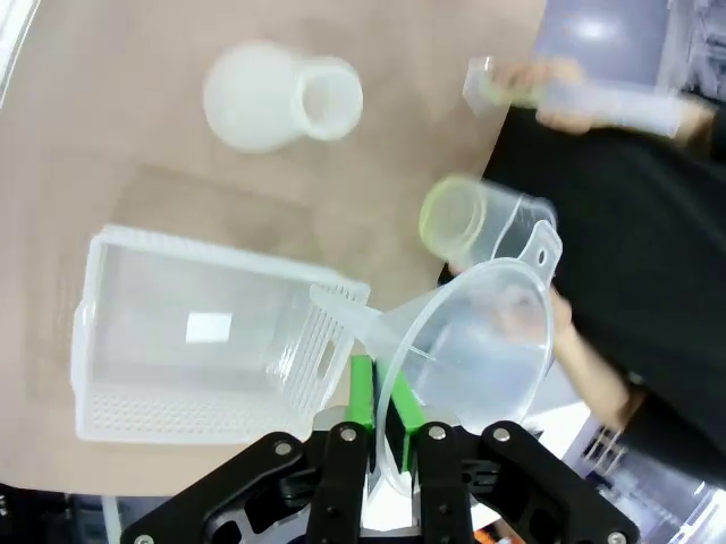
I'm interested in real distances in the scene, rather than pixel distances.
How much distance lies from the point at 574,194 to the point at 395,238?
0.25 metres

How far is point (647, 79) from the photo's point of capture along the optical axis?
2.45 m

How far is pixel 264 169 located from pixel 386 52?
192mm

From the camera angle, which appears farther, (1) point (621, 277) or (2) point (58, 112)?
(1) point (621, 277)

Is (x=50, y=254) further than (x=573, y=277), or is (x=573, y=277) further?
(x=573, y=277)

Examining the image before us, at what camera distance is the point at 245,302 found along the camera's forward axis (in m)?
0.45

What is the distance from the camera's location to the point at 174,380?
436mm

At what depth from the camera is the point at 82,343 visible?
29.3 cm

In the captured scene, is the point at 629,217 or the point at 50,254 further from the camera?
the point at 629,217

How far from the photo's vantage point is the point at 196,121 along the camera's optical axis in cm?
34.6

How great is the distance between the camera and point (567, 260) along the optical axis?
0.49 meters

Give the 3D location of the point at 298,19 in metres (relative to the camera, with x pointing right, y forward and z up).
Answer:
(-0.067, 0.352, 0.260)

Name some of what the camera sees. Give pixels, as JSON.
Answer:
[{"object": "clear funnel", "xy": [481, 334]}]

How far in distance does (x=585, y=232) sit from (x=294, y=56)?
1.317ft

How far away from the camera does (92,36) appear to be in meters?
0.26

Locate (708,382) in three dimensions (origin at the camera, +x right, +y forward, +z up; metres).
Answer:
(0.389, 0.339, -0.118)

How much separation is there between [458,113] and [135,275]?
1.432 ft

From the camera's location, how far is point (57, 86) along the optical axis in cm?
25.8
